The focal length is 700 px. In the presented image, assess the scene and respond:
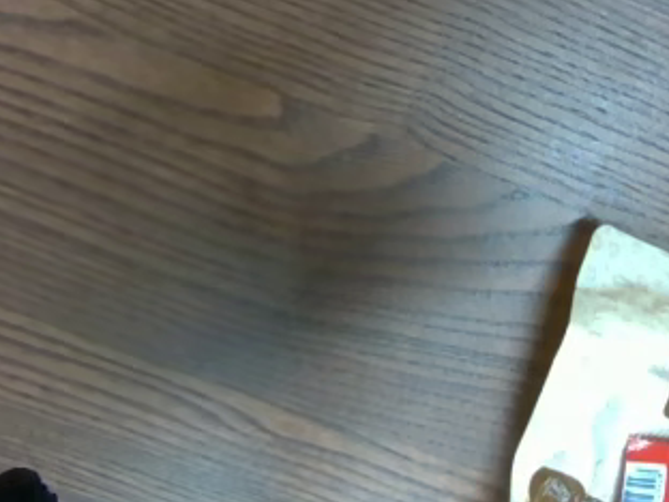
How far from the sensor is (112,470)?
316 mm

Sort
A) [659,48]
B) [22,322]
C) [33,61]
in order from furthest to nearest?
[22,322] → [33,61] → [659,48]

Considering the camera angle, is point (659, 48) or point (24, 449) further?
point (24, 449)

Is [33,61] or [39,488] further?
[33,61]

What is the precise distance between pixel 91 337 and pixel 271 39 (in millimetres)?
145

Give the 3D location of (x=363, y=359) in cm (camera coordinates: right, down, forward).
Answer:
(1.3, 4.6, 29.4)

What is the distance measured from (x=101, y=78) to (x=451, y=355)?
17.8 cm

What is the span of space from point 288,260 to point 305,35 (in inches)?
3.50

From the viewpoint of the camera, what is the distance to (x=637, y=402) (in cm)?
24.8

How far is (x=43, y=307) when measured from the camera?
0.998 ft

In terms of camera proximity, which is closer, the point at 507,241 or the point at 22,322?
the point at 507,241

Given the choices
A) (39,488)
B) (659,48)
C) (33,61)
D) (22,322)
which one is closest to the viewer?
(39,488)

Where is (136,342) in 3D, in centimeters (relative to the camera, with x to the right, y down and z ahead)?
(-8.2, 3.8, 30.3)

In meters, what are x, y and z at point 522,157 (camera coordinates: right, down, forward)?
(0.075, -0.037, 0.272)

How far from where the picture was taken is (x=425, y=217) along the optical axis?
28.0cm

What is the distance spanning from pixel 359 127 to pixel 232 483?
16.4cm

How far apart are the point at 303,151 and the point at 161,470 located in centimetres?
15.4

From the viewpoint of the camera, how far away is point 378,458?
0.30m

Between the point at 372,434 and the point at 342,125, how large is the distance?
5.17 inches

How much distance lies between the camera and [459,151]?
0.27 m

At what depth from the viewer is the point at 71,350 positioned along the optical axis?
30.7 centimetres

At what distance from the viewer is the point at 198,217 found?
290 millimetres

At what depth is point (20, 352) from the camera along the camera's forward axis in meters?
0.31
